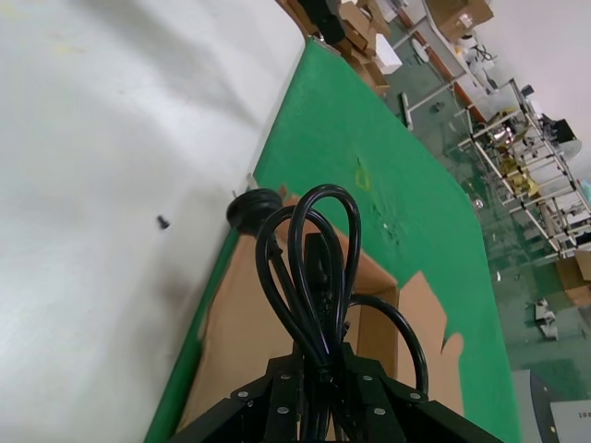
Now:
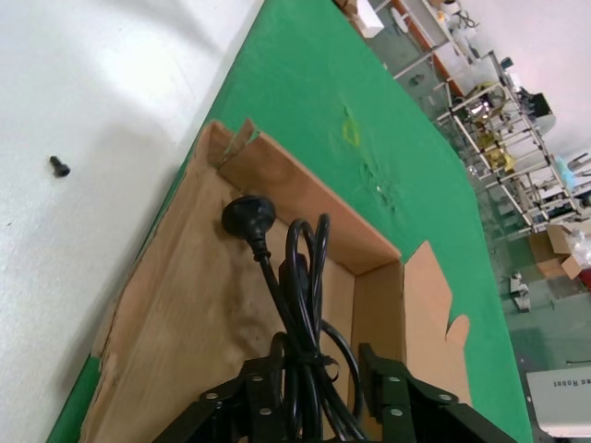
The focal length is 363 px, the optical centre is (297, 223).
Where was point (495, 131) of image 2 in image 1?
[518, 156]
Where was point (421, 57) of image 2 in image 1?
[441, 86]
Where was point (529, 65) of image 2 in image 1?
[553, 90]
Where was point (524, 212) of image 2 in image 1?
[550, 238]
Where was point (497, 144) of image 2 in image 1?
[519, 169]
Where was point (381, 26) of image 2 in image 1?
[400, 63]
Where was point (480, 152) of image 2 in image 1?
[503, 177]
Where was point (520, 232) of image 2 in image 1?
[547, 257]
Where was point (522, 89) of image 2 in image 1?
[543, 115]
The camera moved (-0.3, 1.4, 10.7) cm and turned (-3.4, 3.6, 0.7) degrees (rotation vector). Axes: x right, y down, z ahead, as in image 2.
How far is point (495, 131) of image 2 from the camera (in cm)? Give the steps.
Match in image 1: (518, 156)
Lens distortion: small
Corrected for the turn = (518, 156) rotated by (3.4, -3.6, -0.7) degrees = (489, 134)
Parallax in x = 489 − 495 = -6 px, too small to triangulate
Depth by eye ≈ 418.1 cm
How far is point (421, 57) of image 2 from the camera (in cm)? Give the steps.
Match in image 1: (441, 86)
Lens distortion: small
Corrected for the turn = (441, 86) rotated by (3.4, -3.6, -0.7) degrees = (417, 63)
Parallax in y = 63 − 57 = 6 px, too small to triangulate
Depth by eye ≈ 314.2 cm
